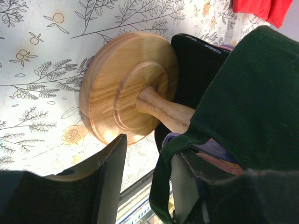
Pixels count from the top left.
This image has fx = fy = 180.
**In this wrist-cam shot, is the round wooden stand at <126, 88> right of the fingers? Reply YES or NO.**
NO.

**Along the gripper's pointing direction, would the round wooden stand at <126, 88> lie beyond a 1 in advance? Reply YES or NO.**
YES.

